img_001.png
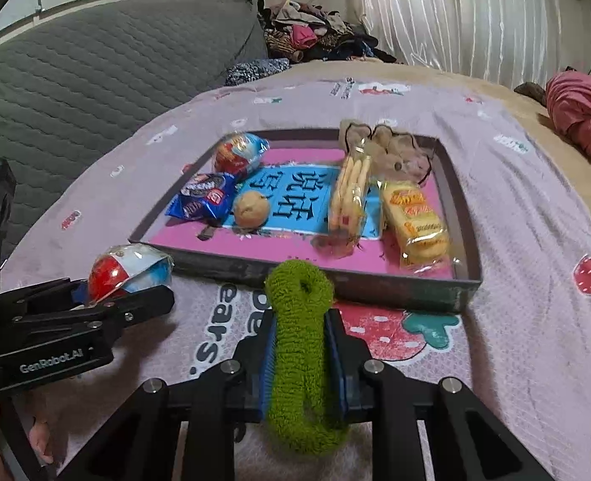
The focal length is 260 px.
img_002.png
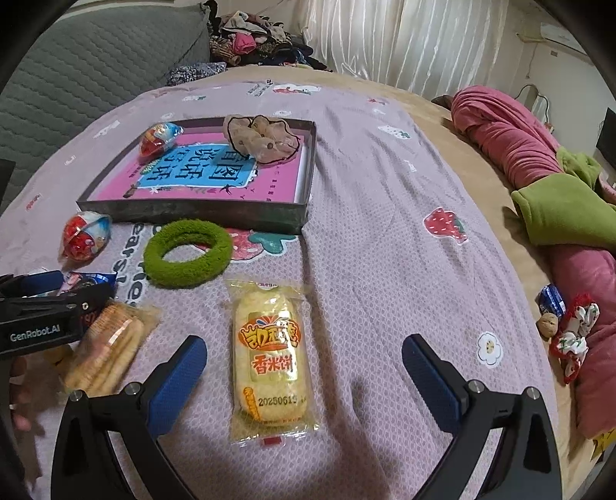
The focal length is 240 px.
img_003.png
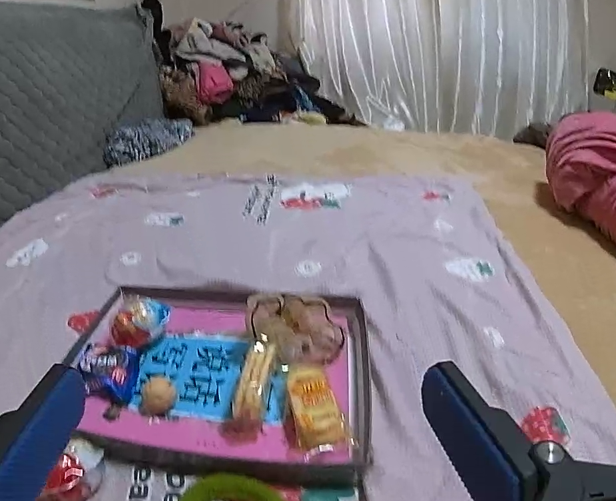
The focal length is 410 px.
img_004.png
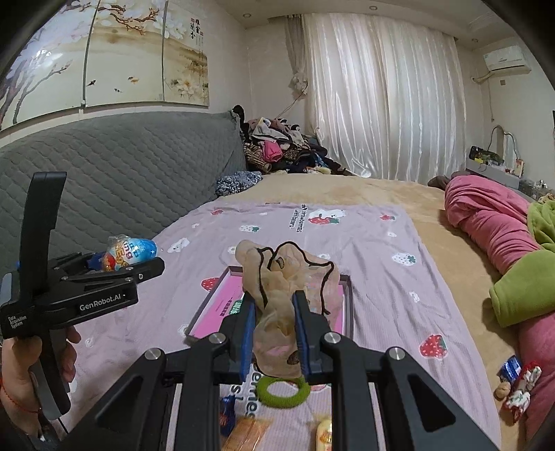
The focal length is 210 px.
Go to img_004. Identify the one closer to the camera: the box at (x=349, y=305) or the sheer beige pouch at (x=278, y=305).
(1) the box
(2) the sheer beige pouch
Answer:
(2) the sheer beige pouch
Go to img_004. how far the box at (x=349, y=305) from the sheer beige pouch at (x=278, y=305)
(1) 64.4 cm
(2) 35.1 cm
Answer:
(2) 35.1 cm
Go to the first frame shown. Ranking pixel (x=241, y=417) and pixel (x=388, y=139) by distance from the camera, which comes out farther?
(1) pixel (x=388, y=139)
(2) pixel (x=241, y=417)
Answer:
(1) pixel (x=388, y=139)
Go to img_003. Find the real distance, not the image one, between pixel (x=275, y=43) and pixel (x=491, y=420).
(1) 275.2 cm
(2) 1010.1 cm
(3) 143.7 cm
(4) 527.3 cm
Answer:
(1) 275.2 cm
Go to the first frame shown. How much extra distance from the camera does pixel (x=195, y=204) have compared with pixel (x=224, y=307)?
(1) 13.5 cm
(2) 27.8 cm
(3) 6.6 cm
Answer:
(3) 6.6 cm
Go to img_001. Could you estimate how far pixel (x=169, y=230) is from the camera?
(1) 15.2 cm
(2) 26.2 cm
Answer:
(2) 26.2 cm
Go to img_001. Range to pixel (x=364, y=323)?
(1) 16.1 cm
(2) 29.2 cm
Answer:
(1) 16.1 cm
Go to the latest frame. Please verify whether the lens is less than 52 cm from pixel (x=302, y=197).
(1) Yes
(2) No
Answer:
(2) No
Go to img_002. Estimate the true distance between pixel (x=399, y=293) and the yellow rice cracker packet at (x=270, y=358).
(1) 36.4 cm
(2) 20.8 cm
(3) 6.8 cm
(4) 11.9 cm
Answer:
(4) 11.9 cm
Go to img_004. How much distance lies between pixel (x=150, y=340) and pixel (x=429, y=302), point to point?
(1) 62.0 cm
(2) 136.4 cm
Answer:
(1) 62.0 cm
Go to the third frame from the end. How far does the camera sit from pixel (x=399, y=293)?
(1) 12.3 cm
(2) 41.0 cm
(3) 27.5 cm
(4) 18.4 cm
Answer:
(4) 18.4 cm
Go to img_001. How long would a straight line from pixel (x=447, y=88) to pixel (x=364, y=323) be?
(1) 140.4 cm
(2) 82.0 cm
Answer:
(2) 82.0 cm
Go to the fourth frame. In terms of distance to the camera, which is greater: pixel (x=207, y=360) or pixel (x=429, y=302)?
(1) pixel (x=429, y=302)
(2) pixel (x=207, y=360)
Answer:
(1) pixel (x=429, y=302)
